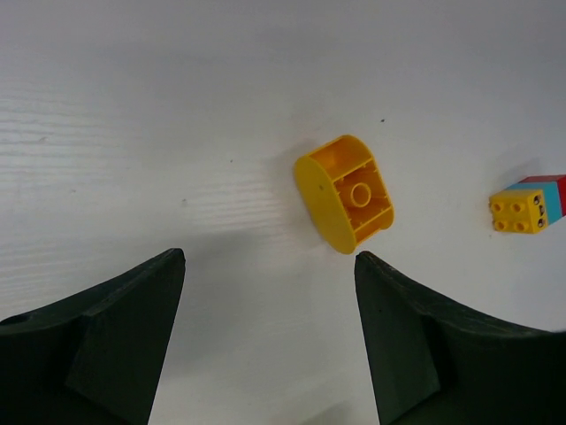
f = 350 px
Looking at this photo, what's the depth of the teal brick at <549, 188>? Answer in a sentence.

I'd say 26.2 centimetres.

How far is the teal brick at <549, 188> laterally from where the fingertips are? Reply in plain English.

21.2 centimetres right to line up with the teal brick at <549, 188>.

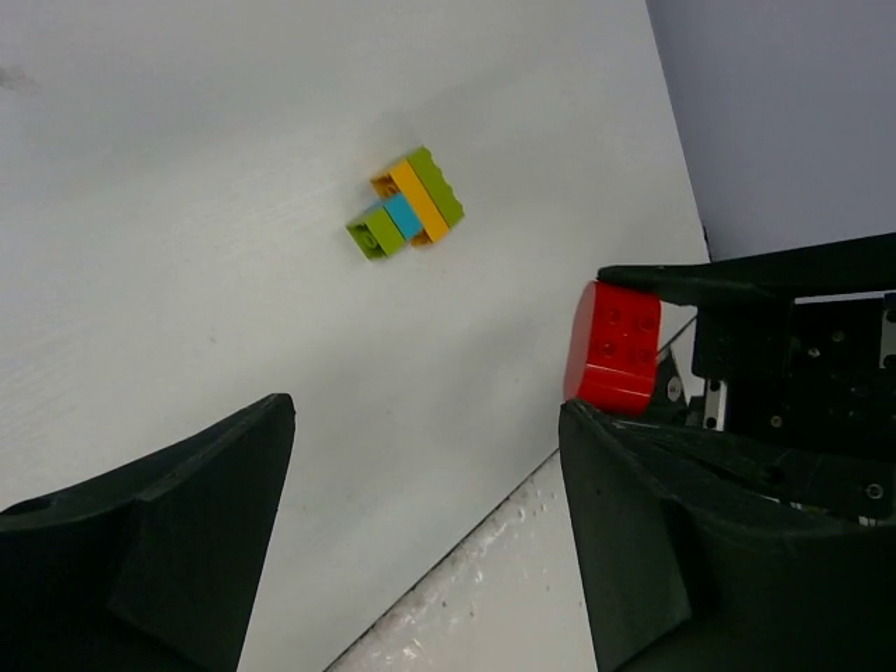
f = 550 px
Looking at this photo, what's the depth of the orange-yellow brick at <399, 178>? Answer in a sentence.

I'd say 39.8 centimetres.

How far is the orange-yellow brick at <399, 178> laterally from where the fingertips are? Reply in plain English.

2.7 centimetres left to line up with the orange-yellow brick at <399, 178>.

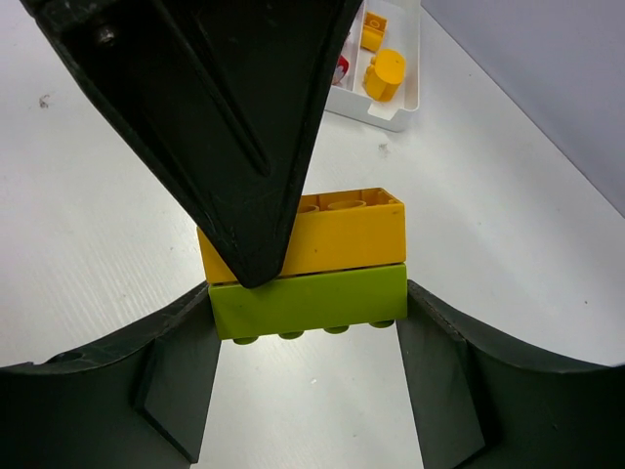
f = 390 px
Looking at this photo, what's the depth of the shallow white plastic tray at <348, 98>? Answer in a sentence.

I'd say 43.4 centimetres.

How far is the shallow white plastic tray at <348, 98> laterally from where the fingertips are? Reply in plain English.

4.2 centimetres right to line up with the shallow white plastic tray at <348, 98>.

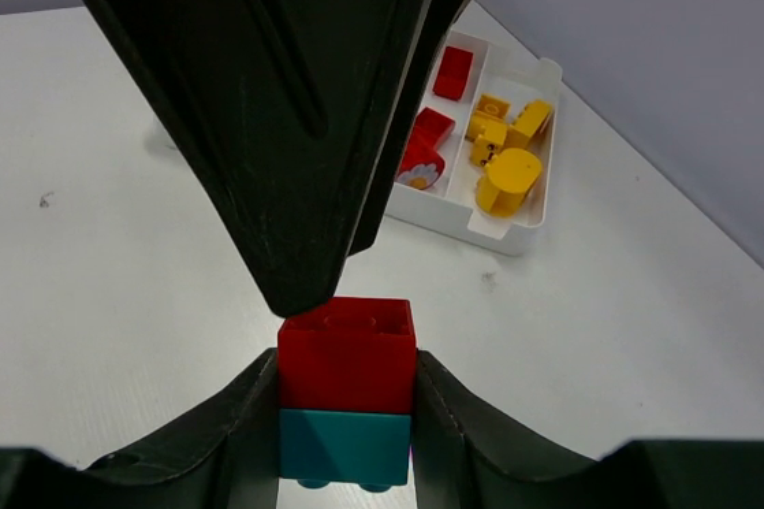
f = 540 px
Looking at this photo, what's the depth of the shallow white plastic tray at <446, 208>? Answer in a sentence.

I'd say 43.2 centimetres.

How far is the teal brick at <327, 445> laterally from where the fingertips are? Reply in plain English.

0.4 centimetres left to line up with the teal brick at <327, 445>.

